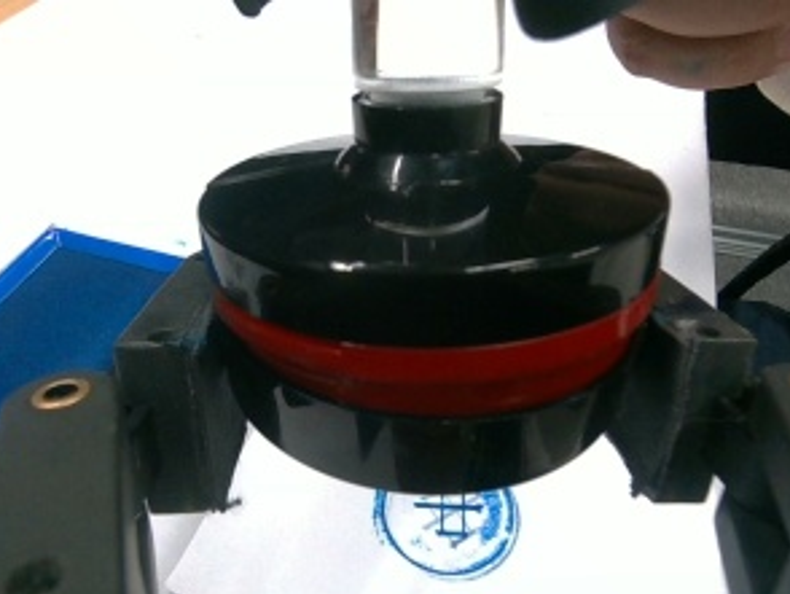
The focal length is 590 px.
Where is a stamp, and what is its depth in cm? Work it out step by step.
Position in the image: (450, 530)
Opposite edges: (383, 537), (517, 534)
Apparent span = √((517 - 383)² + (537 - 534)²) = 134 px
True span ≈ 4.0 cm
Depth = focal length · true span / apparent span = 590 · 4.0 / 134 = 17.6 cm
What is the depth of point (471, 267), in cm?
6.5
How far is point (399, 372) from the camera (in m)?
0.069
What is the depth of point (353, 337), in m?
0.069
